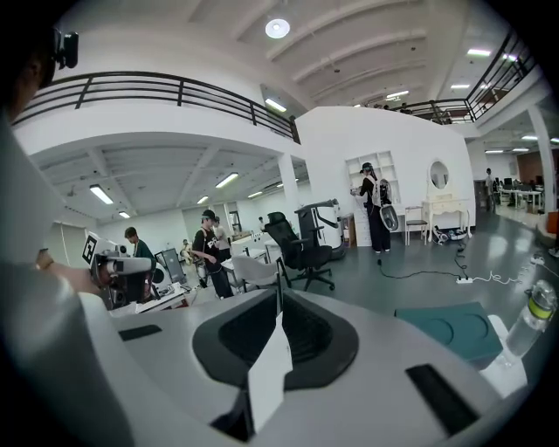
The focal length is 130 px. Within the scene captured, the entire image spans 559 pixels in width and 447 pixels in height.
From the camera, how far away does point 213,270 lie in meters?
1.80

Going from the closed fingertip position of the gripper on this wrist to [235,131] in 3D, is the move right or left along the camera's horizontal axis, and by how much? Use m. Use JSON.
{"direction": "left", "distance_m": 0.720}

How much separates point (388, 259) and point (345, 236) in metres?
1.00

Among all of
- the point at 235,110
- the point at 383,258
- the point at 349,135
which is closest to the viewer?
the point at 383,258

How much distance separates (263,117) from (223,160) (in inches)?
56.04

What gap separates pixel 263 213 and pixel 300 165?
2.83m

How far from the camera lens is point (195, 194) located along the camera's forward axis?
4.46 metres

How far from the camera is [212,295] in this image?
2.28 metres

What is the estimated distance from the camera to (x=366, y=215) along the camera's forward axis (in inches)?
90.20

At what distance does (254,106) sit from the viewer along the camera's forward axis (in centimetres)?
246.2

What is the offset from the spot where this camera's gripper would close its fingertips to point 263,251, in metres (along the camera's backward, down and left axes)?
(-2.061, 0.416, 0.287)

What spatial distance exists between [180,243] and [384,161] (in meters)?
7.45

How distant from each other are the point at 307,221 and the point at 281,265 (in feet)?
3.78

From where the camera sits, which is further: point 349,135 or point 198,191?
point 198,191

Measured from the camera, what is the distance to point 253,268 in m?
1.15

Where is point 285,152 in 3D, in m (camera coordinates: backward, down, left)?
(-2.721, -1.604, -0.096)

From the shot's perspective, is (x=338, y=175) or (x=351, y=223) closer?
(x=351, y=223)

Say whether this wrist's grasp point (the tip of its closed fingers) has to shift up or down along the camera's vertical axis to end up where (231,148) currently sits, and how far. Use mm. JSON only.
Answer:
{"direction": "up", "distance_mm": 1632}

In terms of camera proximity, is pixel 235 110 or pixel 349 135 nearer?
pixel 235 110

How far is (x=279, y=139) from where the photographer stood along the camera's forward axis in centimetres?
258.7

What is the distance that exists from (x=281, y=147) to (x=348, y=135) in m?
1.57

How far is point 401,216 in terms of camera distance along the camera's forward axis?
205.1 cm

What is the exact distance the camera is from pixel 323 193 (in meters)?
3.23

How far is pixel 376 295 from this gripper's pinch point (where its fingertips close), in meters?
1.62

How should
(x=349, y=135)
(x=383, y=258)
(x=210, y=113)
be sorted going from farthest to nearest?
(x=349, y=135)
(x=383, y=258)
(x=210, y=113)

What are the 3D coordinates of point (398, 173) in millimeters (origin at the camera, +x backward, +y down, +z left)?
(-1998, -1012, -2345)

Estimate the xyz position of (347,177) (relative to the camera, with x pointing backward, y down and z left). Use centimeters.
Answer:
(-273.6, -106.5, -152.0)
